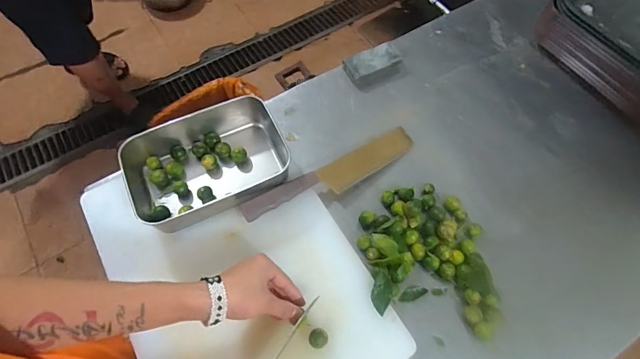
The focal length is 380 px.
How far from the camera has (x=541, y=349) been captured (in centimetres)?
49.4

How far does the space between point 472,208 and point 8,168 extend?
179.4cm

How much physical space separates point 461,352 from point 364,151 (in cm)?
31.6

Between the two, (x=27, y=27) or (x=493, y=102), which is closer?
(x=493, y=102)

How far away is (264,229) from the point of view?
55.0 cm

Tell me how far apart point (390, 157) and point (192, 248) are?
338 millimetres

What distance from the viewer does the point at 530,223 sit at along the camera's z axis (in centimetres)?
58.5

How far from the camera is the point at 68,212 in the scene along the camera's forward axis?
4.688 ft

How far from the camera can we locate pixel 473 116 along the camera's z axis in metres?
0.676

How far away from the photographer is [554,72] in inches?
27.75

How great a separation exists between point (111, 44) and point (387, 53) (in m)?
1.660

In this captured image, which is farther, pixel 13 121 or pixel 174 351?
pixel 13 121

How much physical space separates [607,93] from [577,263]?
316 mm

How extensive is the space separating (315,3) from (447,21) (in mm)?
1518

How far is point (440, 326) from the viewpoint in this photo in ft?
1.701

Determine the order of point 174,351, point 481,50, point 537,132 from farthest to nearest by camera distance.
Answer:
point 481,50
point 537,132
point 174,351

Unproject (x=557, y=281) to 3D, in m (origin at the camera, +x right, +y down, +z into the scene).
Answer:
(0.331, 0.143, 0.532)

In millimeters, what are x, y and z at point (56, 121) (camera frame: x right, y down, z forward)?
(-1141, -251, 1654)

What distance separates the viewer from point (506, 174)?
0.625 metres

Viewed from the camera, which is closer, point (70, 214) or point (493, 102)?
point (493, 102)

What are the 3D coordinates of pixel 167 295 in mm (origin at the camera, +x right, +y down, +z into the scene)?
(-155, 119, 389)

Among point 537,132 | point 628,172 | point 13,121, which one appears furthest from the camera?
point 13,121

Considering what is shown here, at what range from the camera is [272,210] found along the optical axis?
55.3 cm
